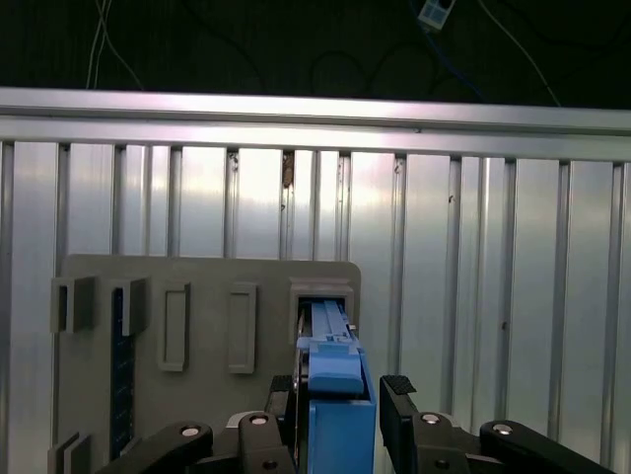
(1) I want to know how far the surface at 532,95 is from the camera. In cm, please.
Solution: 112.9 cm
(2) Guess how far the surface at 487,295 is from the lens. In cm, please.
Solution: 28.2 cm
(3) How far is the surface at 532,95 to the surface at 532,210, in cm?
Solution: 105.4 cm
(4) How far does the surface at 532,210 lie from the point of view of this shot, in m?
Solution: 0.282 m
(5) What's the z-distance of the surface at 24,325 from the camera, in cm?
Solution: 27.7 cm
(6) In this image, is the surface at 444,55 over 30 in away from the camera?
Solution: Yes
